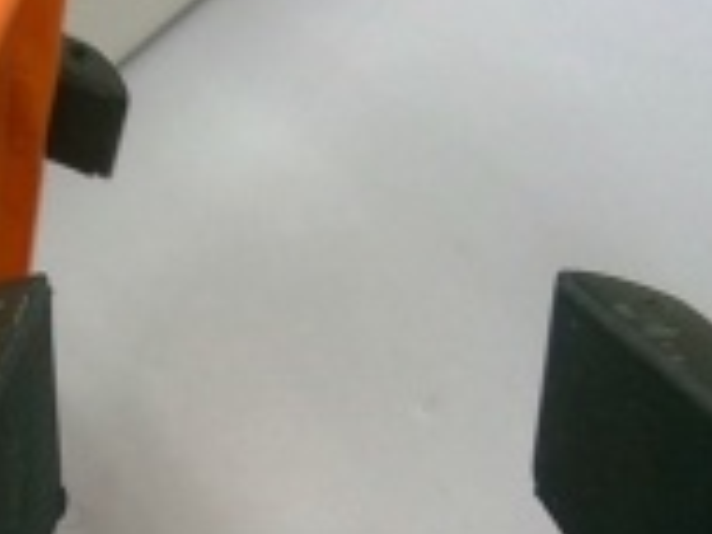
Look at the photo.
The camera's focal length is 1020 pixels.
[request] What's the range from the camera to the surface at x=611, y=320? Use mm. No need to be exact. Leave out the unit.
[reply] 101
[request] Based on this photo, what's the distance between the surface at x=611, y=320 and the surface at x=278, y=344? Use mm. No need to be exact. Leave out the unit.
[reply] 194
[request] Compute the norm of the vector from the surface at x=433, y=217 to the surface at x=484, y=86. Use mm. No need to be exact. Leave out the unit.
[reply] 49
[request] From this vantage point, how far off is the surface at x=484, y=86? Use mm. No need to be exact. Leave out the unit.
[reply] 323
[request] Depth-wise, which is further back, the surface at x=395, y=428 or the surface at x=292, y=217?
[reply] surface at x=292, y=217
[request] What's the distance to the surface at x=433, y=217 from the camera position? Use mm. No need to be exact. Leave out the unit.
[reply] 300
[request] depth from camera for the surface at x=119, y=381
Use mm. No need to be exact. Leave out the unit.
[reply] 294
